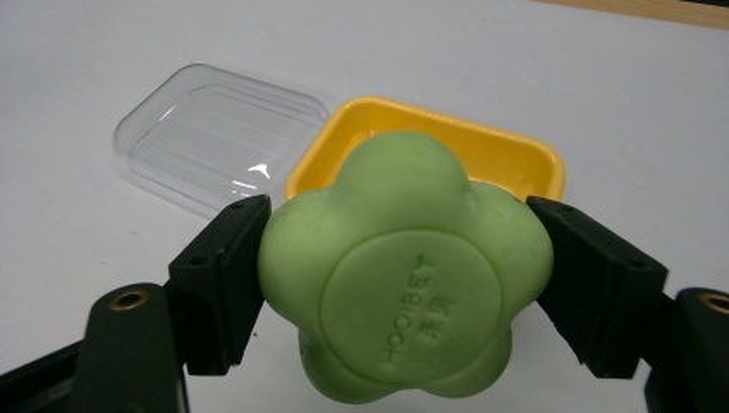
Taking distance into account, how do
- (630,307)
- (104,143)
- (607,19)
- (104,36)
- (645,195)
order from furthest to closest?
(104,36)
(607,19)
(104,143)
(645,195)
(630,307)

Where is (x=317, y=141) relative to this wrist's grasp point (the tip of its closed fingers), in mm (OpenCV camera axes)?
(-34, -45, 95)

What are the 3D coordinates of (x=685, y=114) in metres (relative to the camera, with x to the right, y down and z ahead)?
(0.217, -0.063, 0.249)

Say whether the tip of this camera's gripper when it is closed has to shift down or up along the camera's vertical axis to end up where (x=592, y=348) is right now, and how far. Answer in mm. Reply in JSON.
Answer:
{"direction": "down", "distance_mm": 20}

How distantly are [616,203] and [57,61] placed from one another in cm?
45.0

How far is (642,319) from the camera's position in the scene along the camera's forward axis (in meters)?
0.069

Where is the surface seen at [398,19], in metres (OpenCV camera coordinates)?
(0.031, -0.166, 0.329)

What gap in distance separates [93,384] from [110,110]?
305 millimetres

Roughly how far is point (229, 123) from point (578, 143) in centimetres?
24.0

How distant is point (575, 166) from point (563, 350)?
0.378 feet

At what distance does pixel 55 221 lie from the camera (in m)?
0.234

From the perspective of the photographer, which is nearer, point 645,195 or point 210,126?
point 645,195

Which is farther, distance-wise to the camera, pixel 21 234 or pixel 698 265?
pixel 21 234

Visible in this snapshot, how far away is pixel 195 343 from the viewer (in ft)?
0.228

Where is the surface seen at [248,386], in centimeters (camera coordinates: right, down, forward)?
(-5.4, 8.4, 17.5)

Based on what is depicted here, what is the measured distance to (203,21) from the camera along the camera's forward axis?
13.65 inches

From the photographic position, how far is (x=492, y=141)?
0.204 m

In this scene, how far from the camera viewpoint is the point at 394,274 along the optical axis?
0.070m

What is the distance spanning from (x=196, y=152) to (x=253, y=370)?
0.154 metres

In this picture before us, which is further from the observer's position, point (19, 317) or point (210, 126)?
point (210, 126)

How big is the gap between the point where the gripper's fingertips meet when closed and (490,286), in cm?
4.4

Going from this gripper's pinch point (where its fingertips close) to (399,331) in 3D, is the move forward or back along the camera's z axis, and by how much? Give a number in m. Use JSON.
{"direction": "back", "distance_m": 0.038}

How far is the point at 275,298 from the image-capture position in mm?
76

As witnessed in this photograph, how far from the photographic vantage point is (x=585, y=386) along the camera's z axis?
16.6 centimetres

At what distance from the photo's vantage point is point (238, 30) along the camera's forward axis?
1.103 ft

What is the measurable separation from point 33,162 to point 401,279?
0.312m

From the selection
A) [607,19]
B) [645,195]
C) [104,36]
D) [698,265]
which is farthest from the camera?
[104,36]
